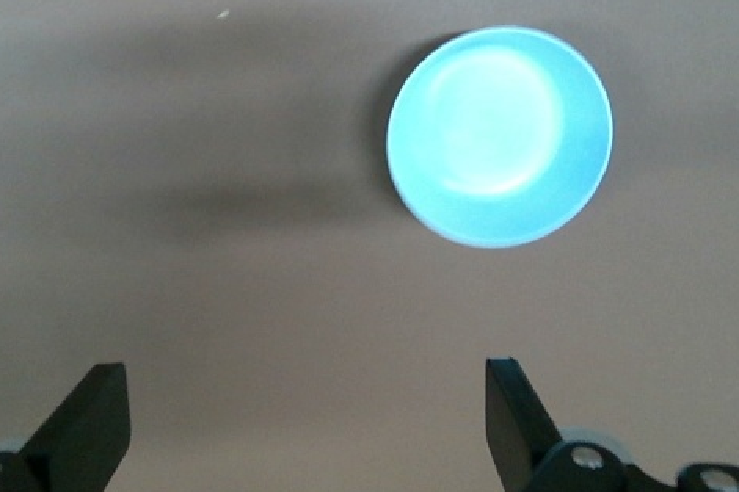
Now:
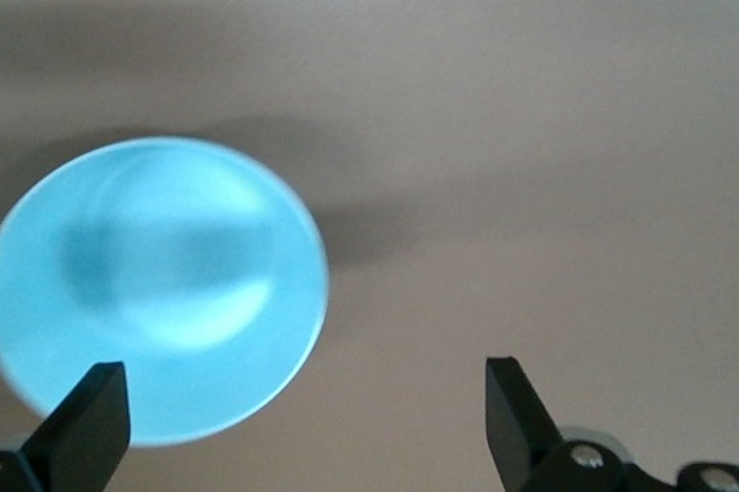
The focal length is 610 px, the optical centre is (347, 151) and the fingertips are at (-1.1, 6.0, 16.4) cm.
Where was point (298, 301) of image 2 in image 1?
[581, 160]
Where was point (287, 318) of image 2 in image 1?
[570, 174]
